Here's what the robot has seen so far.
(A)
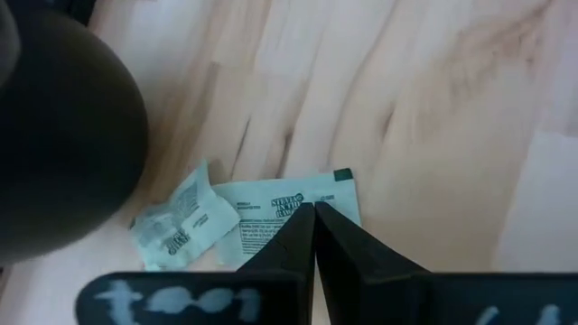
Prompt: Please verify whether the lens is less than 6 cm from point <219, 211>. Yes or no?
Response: No

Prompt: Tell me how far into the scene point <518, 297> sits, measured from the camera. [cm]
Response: 4 cm

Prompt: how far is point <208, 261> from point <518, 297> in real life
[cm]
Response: 12 cm

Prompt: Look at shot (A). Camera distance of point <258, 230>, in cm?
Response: 13 cm

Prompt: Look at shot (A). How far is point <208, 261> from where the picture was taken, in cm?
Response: 13 cm

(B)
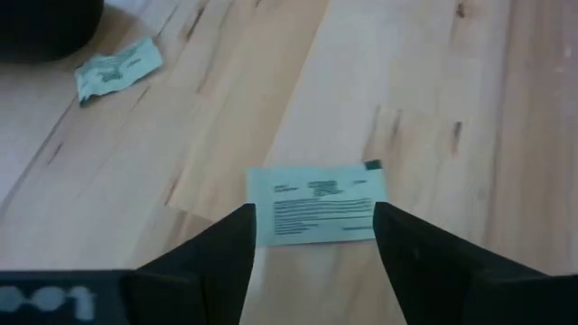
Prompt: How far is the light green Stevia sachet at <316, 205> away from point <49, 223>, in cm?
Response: 13 cm

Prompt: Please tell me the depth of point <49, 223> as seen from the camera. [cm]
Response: 14 cm

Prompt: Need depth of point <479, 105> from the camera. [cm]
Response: 14 cm

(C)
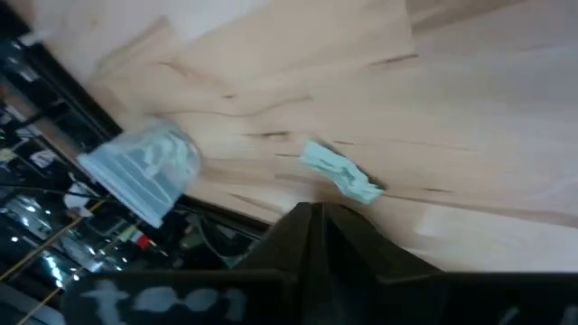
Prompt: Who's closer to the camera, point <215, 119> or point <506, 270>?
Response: Point <506, 270>

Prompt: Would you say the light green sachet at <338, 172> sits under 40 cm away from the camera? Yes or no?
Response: Yes

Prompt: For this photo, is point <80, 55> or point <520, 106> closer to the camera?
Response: Point <520, 106>

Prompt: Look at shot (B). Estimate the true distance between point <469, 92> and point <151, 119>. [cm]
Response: 16 cm

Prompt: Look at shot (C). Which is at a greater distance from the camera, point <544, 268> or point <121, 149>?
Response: Point <121, 149>

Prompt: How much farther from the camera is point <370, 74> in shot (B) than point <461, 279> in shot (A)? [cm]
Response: 12 cm

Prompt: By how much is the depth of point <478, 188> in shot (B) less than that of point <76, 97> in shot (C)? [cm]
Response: 30 cm

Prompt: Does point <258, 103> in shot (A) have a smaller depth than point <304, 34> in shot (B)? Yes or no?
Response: Yes

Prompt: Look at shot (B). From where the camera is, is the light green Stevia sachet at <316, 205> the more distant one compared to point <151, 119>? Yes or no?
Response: No

